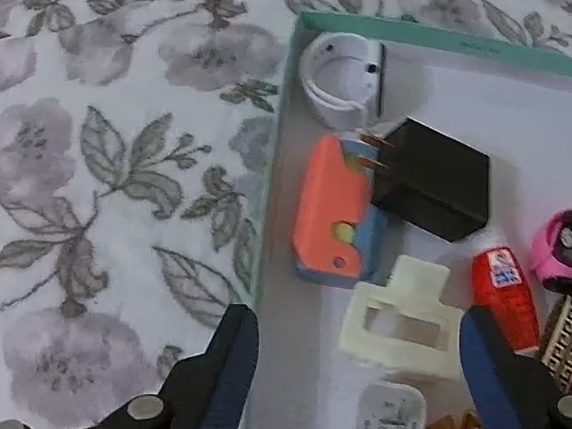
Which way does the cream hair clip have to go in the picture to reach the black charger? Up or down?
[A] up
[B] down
[A] up
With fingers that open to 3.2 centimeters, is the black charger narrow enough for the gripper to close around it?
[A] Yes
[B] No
[B] No
